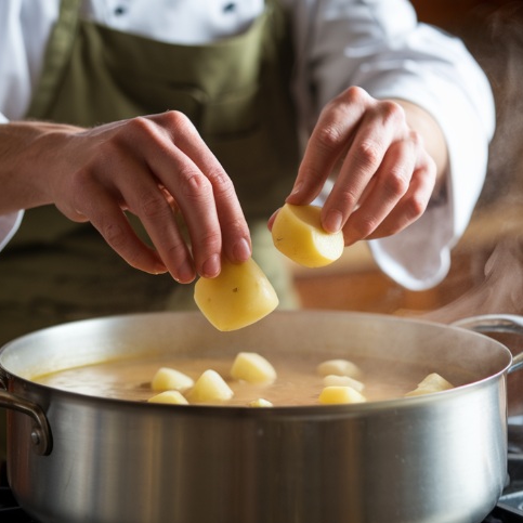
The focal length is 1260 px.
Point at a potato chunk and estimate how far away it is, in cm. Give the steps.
Location: (235, 296)
Endpoints: (196, 303), (273, 289)
Size in the image = √((273 - 196)² + (303 - 289)²) = 78 px
True size ≈ 5.5 cm
Distance = focal length · true size / size in the image = 1260 · 5.5 / 78 = 88.8 cm
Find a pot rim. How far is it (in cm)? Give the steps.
Location: (273, 409)
Endpoints: (9, 379), (507, 370)
Size in the image = √((507 - 9)² + (379 - 370)²) = 498 px
True size ≈ 29.1 cm
Distance = focal length · true size / size in the image = 1260 · 29.1 / 498 = 73.6 cm
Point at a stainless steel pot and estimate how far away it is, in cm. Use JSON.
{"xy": [256, 449], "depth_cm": 73.5}
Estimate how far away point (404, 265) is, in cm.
117.6
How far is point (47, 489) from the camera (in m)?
0.793
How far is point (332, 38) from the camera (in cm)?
130.9
